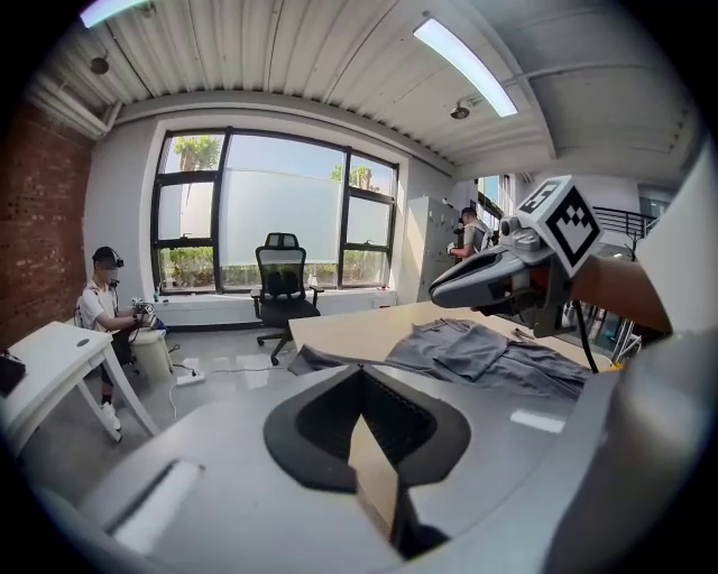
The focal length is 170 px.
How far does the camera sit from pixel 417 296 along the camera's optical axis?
237.5 centimetres

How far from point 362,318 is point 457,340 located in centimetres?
36.9

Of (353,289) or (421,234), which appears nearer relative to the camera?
(421,234)

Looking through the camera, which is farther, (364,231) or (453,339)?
(364,231)

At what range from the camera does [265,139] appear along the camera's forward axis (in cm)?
167.8

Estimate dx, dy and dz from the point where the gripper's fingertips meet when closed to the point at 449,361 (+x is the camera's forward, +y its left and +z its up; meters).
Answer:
(0.284, -0.241, -0.153)

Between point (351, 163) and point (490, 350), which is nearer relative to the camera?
point (490, 350)

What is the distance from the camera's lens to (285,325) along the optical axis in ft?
4.34

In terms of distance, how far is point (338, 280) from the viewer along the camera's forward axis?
2.55 meters

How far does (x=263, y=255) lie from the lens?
1566mm

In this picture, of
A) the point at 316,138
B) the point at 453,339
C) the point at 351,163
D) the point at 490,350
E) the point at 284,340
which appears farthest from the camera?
the point at 351,163

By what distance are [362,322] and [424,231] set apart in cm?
199.1

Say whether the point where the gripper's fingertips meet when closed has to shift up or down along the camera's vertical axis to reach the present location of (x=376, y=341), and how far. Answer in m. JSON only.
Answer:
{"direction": "down", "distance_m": 0.131}

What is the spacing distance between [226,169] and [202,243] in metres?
0.98

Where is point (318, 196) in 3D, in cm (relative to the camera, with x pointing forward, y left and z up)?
(219.6, 52.9, 123.3)

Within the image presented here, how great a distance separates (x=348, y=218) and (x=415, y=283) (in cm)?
139.5

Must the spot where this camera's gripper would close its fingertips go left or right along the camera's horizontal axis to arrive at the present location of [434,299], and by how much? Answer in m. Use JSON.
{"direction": "right", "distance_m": 0.082}

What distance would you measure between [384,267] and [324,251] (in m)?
1.10

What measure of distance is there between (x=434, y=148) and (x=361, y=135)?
52.63 inches

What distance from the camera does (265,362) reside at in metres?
1.37

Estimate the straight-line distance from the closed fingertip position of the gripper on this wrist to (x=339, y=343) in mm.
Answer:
416

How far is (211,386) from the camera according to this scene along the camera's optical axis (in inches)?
37.43

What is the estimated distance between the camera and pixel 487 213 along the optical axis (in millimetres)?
4167

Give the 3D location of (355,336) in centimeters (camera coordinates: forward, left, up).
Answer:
(54.6, 0.2, -17.5)

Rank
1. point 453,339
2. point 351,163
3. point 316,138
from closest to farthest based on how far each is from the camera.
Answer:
point 453,339
point 316,138
point 351,163

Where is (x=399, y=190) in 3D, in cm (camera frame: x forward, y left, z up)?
(256.4, -73.7, 157.6)

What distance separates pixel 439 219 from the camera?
7.339 ft
